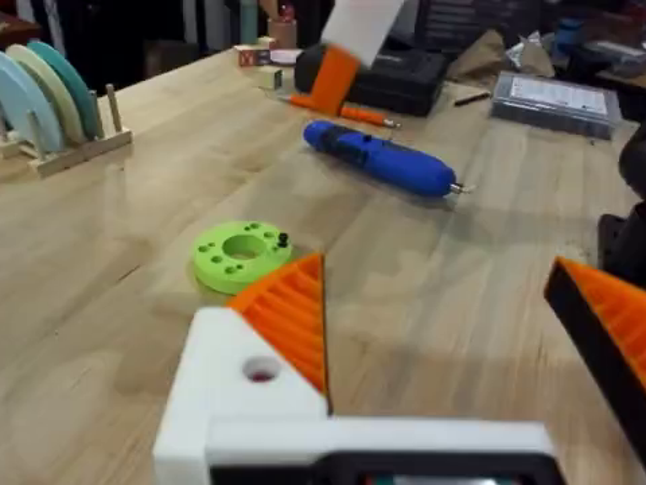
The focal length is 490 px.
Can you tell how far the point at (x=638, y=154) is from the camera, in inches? approximately 15.4 in
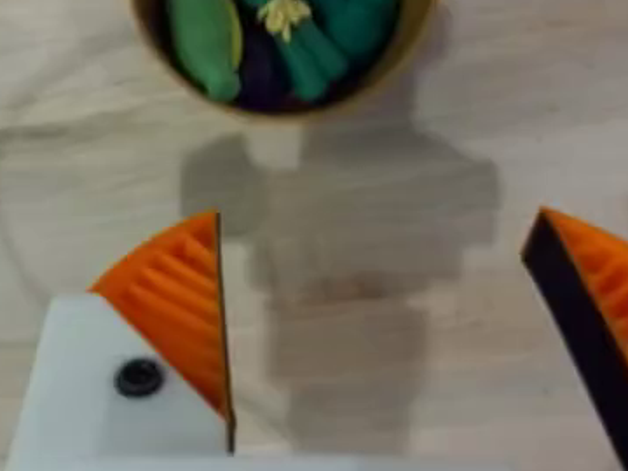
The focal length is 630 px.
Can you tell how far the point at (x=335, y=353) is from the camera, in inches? approximately 16.1 in
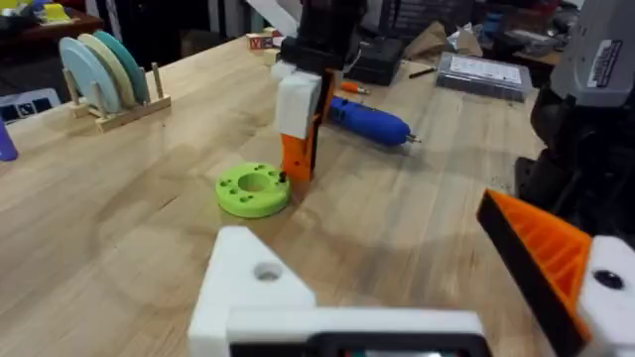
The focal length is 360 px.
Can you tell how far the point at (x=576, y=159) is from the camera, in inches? approximately 14.7 in
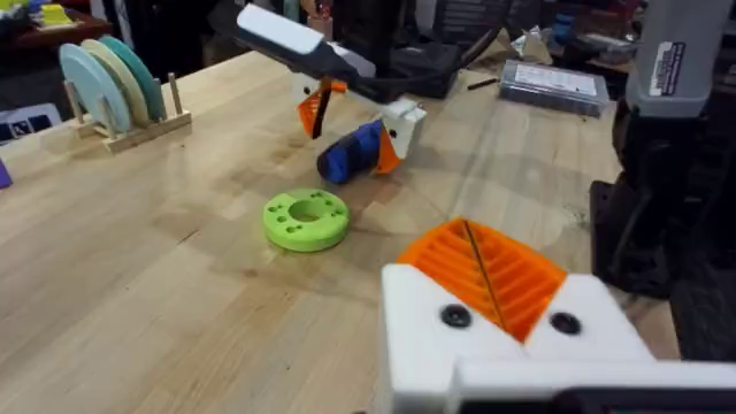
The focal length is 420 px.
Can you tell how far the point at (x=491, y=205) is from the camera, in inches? approximately 20.1 in
